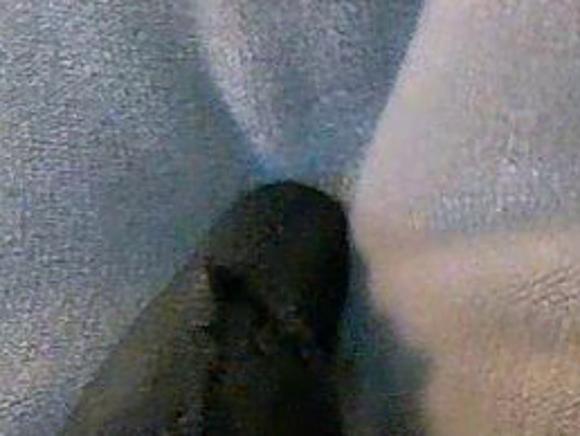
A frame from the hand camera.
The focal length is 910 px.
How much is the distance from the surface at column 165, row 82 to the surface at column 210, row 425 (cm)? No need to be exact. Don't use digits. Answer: four centimetres
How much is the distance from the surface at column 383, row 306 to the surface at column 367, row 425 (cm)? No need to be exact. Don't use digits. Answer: one centimetre
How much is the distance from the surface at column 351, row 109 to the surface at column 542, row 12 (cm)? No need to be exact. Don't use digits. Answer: three centimetres
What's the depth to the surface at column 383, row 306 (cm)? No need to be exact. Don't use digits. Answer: nine centimetres
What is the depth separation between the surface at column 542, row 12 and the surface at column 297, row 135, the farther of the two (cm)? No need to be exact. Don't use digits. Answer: three centimetres
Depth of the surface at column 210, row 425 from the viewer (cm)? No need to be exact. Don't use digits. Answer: seven centimetres
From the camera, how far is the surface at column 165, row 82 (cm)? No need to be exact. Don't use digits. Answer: nine centimetres
